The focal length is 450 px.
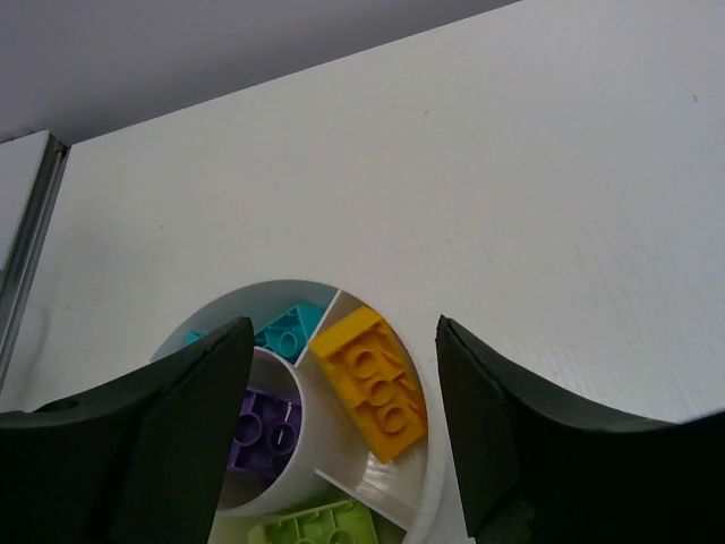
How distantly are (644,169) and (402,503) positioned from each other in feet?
0.90

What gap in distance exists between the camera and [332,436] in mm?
176

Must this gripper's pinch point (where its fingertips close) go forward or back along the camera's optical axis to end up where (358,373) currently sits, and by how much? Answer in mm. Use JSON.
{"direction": "forward", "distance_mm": 39}

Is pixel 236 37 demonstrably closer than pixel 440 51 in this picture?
No

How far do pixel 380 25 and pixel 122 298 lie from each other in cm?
36.5

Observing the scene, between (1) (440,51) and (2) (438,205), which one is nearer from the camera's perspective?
(2) (438,205)

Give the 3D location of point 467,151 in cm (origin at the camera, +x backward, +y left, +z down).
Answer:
(-34.6, -8.2, -10.0)

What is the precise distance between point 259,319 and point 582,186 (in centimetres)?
23.4

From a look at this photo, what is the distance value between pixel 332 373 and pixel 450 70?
31.5 centimetres

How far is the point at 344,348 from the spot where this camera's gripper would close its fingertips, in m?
0.05

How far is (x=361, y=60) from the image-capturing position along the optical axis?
43.0 cm

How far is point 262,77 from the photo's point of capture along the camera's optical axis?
49.1cm

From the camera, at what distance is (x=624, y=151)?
310 millimetres

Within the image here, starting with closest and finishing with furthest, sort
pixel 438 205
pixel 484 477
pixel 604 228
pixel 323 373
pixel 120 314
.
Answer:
1. pixel 484 477
2. pixel 323 373
3. pixel 604 228
4. pixel 438 205
5. pixel 120 314

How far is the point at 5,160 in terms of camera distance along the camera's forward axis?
19.78 inches

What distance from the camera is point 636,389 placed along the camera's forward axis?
0.792 feet

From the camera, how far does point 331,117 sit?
40.4 cm

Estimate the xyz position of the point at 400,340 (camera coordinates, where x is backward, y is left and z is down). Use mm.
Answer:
(-192, -16, 27)

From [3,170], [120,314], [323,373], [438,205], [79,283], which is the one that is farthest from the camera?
[3,170]

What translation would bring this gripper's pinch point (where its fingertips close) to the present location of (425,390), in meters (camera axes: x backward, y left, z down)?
(-0.029, -0.031, 0.028)

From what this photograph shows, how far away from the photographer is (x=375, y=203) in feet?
1.14

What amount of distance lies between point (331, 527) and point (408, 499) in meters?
0.04

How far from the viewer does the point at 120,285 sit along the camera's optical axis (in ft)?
1.24

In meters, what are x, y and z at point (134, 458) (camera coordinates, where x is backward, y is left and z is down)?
(-0.075, 0.039, 0.030)

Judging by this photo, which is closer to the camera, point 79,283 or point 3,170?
point 79,283

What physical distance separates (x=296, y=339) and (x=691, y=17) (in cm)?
39.7

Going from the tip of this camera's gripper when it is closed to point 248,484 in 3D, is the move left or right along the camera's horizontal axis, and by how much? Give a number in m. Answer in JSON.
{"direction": "left", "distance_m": 0.038}
